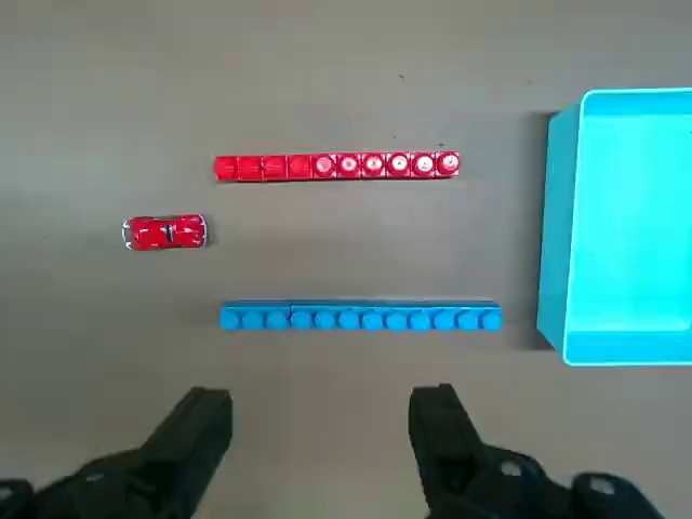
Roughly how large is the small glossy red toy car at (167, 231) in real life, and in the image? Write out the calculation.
Physical size ≈ 12.1 cm
Edges: (122, 234), (206, 230)
Size in pixels = sqrt((206 - 122)^2 + (234 - 230)^2) = 84 px
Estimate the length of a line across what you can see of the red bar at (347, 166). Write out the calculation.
Physical size ≈ 30.4 cm
Edges: (214, 169), (460, 164)
Size in pixels = sqrt((460 - 214)^2 + (169 - 164)^2) = 246 px
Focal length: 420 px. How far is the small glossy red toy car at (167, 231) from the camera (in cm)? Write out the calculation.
Distance = focal length * physical size / size in pixels = 420 * 12.1 / 84 = 60.5 cm
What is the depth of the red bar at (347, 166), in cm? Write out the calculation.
Distance = focal length * physical size / size in pixels = 420 * 30.4 / 246 = 51.9 cm
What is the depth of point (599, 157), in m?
0.558
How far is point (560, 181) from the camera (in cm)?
52.3
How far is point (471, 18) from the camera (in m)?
0.534
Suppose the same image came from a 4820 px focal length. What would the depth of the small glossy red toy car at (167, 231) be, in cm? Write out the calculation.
Distance = focal length * physical size / size in pixels = 4820 * 12.1 / 84 = 694.3 cm
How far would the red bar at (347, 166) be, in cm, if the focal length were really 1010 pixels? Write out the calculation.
Distance = focal length * physical size / size in pixels = 1010 * 30.4 / 246 = 124.8 cm
